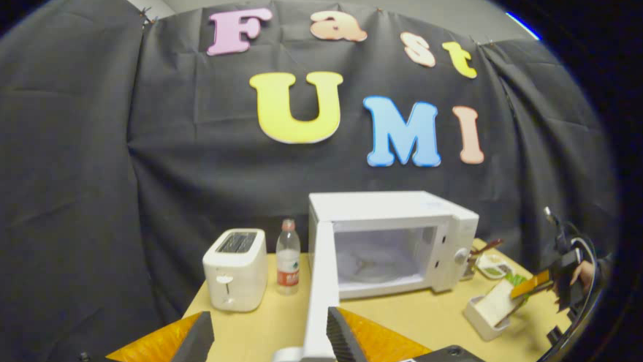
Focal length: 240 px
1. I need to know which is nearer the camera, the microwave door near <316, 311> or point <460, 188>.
The microwave door near <316, 311>
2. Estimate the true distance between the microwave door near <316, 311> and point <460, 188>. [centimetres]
Around 102.8 centimeters
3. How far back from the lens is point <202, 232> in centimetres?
Around 77.6 centimeters
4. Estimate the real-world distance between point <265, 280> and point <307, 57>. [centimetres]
Around 95.2 centimeters
